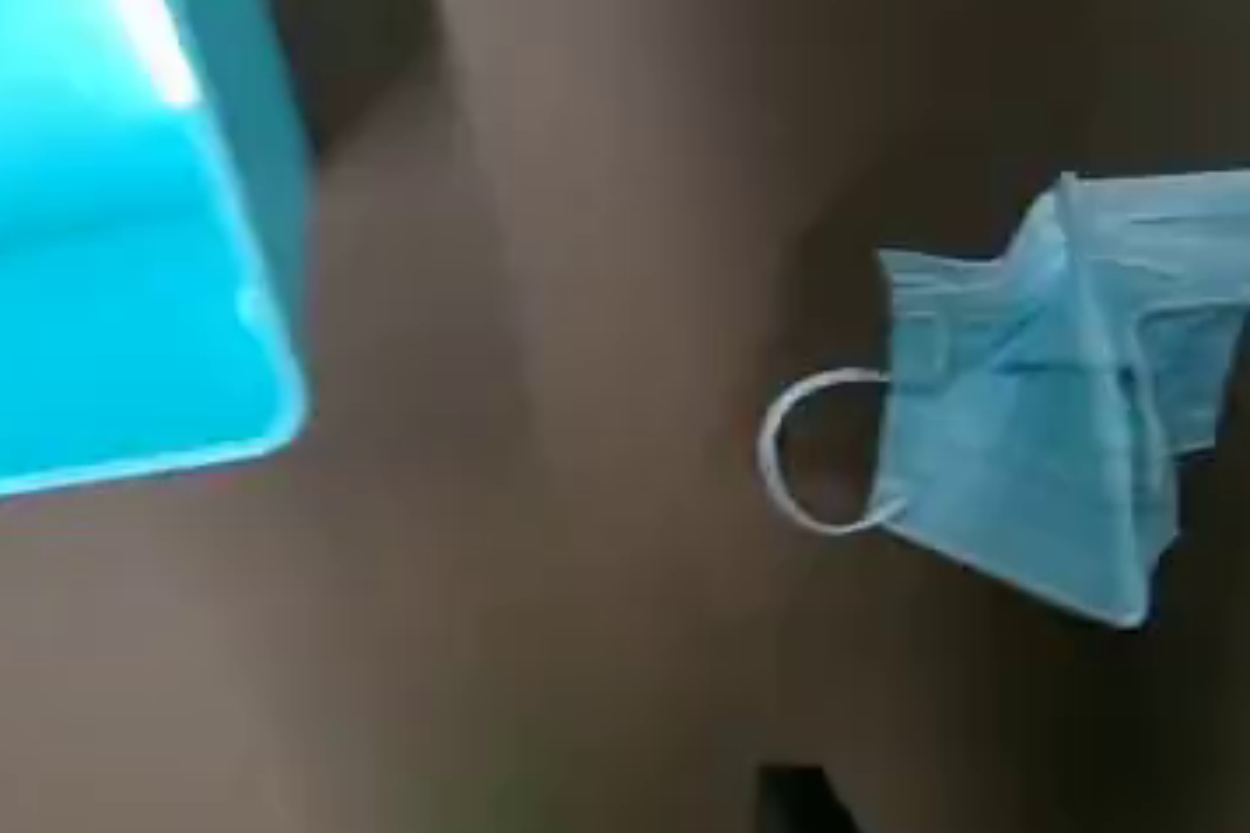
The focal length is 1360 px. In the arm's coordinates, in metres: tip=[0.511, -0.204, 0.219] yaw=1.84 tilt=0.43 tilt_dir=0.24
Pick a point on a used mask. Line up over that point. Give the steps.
Used mask: at (1055, 376)
Going straight down, the gripper lands at: (427, 89)
Gap right in the picture ≈ 0.164 m
Gap up in the picture ≈ -0.071 m
Picture right, in the arm's axes = (cos(yaw), sin(yaw)) = (cos(1.84), sin(1.84)) = (-0.266, 0.964)
Picture up, in the arm's axes = (-sin(yaw), cos(yaw)) = (-0.964, -0.266)
Move = gap right * picture right + gap up * picture up = 0.164 * (-0.266, 0.964) + (-0.071) * (-0.964, -0.266) = (0.025, 0.177) m
Goal = tip + move = (0.511, -0.204) + (0.025, 0.177) = (0.536, -0.027) m
Distance to move = sqrt(0.025^2 + 0.177^2) = 0.179 m
Already lined up (within 0.02 m)? 0.179 >= 0.02, so no
